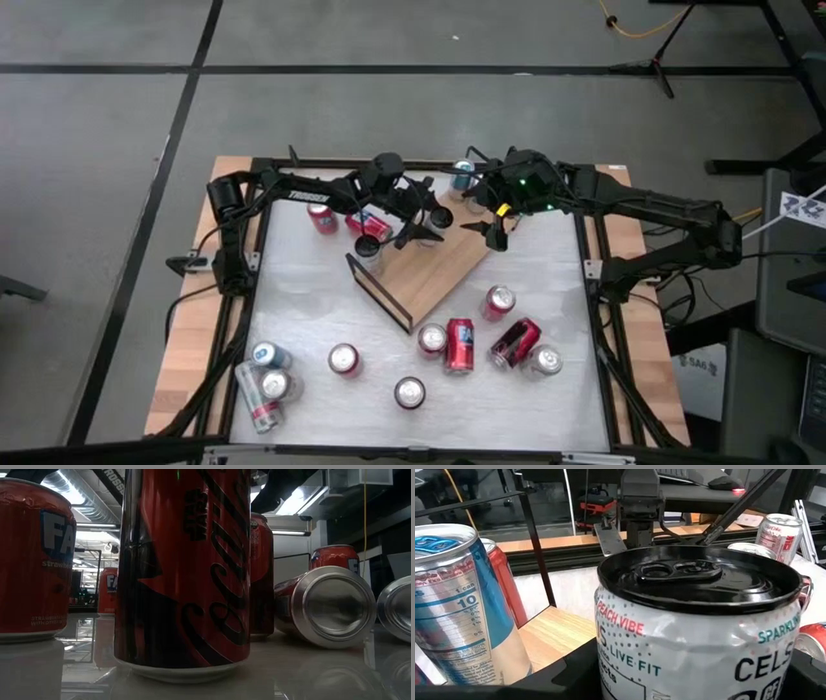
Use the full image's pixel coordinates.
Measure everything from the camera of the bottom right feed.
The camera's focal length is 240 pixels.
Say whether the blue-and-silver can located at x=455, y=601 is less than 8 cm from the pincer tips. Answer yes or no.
no
